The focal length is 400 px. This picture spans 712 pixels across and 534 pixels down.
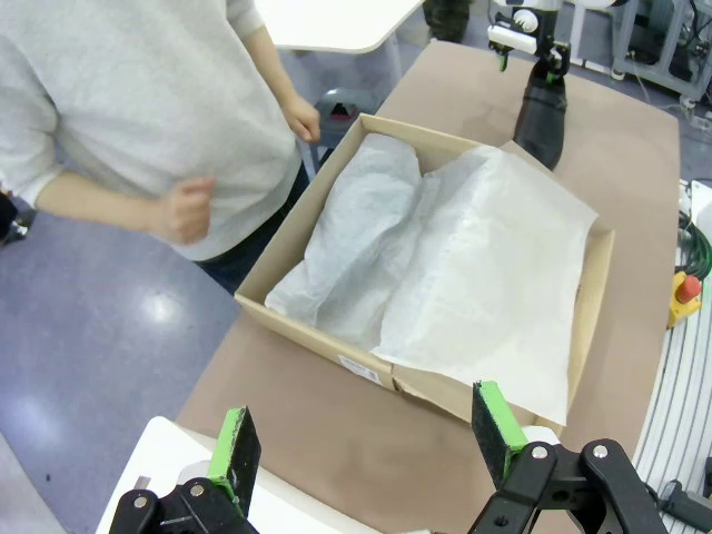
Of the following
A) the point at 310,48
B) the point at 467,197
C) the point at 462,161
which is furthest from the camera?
the point at 310,48

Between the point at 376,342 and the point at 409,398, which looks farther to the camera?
the point at 376,342

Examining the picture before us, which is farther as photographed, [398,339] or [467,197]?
[467,197]

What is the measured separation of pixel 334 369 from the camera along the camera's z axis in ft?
1.751

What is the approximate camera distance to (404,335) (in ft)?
1.350

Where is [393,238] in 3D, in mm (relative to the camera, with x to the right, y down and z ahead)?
(53, -49, 572)

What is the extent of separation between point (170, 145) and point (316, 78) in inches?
77.85

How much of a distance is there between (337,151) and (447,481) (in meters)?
0.471

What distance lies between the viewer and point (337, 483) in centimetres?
46.6

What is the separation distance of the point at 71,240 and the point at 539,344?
268.8 centimetres

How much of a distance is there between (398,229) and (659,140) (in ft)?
1.900

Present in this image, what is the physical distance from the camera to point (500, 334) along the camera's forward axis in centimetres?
45.0

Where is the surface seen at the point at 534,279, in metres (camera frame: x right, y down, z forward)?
(0.229, 0.008, 0.486)

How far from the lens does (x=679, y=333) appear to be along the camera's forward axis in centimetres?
56.0

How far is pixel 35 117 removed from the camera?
388 millimetres

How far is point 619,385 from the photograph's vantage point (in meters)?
0.450

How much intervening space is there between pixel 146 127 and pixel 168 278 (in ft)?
4.996

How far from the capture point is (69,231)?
7.233ft

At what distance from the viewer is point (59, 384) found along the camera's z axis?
1713 mm

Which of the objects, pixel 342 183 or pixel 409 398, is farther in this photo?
pixel 342 183

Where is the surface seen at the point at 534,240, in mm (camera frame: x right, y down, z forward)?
(234, -43, 494)

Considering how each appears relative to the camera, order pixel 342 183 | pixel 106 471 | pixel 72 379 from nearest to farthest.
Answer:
pixel 342 183, pixel 106 471, pixel 72 379

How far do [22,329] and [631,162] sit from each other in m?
3.013
